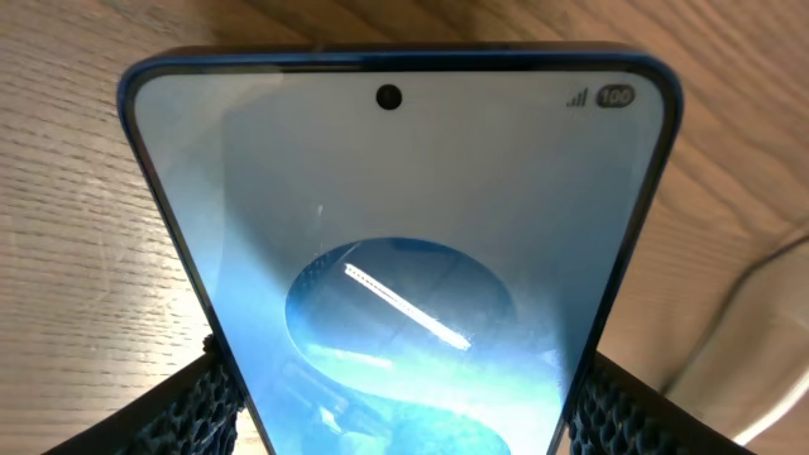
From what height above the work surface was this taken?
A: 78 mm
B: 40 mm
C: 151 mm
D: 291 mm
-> C
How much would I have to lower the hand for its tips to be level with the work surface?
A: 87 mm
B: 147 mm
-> A
